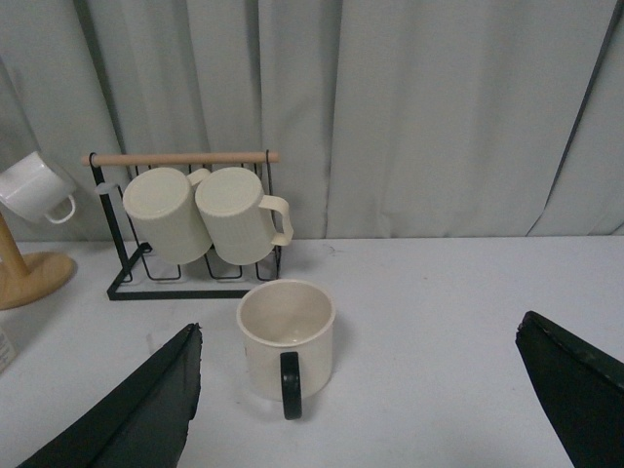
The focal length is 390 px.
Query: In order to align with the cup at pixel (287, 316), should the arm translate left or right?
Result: left
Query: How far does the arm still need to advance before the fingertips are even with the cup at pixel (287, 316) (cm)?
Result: 25.3
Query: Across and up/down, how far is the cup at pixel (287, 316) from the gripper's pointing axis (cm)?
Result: left 3.7, down 21.9
